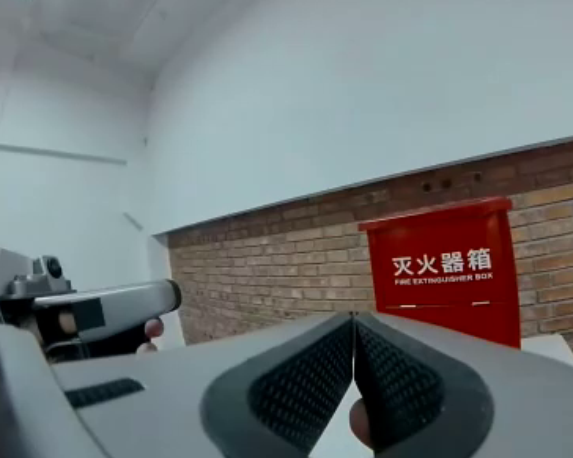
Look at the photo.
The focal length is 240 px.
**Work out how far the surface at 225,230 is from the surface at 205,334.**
0.98 m

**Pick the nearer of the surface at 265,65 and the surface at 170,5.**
the surface at 265,65

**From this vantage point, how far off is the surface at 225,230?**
1.65 m

